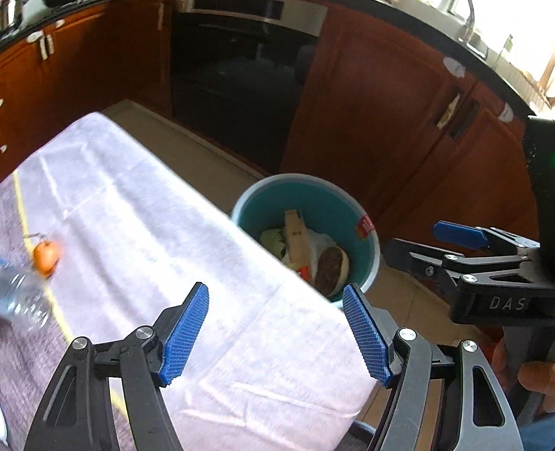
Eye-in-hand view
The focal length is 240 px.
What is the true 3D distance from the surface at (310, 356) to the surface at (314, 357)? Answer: 4 millimeters
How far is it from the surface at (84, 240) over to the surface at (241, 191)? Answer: 716 millimeters
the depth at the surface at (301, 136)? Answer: 674 millimeters
